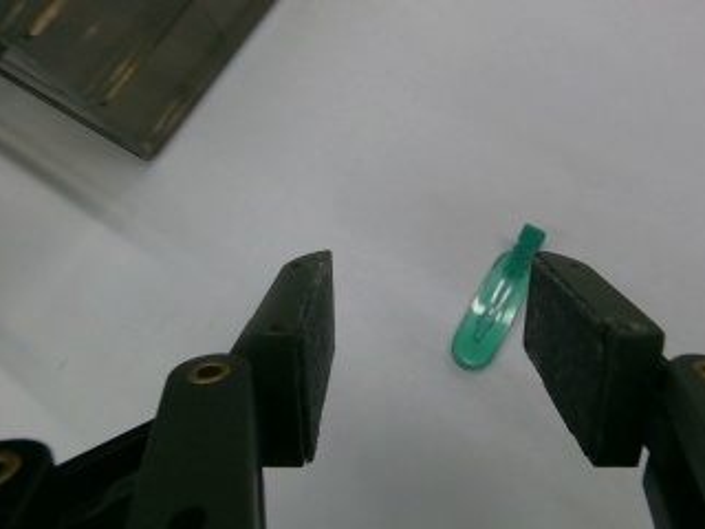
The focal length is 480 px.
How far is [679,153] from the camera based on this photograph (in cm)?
16.6

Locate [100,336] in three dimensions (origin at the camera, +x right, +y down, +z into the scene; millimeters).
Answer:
(-100, 29, 199)

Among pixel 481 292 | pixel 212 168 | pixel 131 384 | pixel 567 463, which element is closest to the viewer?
pixel 567 463

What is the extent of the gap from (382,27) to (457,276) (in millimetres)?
120

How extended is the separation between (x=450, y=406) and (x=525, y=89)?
127mm

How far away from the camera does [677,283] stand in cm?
15.3

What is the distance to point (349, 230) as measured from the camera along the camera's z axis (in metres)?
0.187

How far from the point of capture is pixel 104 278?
207mm

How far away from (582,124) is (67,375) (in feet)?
0.735

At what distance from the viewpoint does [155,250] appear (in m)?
0.205

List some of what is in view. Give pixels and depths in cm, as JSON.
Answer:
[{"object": "small translucent green plastic clip", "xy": [490, 320], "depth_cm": 16.4}]

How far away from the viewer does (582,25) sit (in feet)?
0.623

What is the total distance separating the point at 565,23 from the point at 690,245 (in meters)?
0.105

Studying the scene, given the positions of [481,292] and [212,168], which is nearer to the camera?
[481,292]

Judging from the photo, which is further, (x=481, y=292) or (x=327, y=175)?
(x=327, y=175)

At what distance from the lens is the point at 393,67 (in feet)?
0.672

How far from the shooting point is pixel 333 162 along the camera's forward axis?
19.8 centimetres

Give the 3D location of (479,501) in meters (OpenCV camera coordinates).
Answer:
(0.040, 0.075, 0.149)
